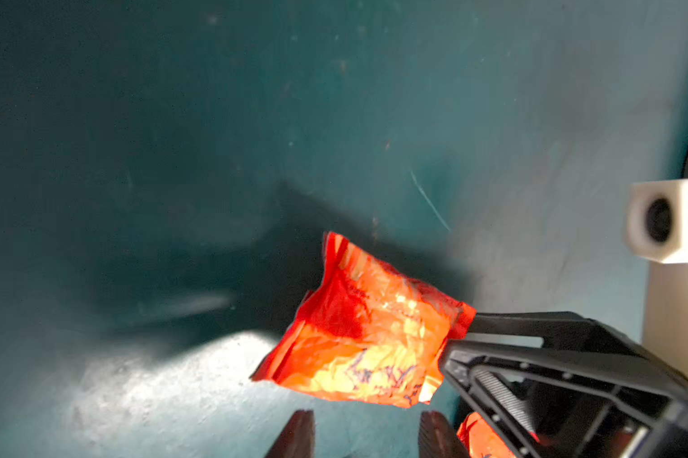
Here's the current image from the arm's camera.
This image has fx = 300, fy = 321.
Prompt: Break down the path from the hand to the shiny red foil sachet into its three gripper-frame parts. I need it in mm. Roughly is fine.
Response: 1mm to the left, 18mm up and 23mm forward in the hand's frame.

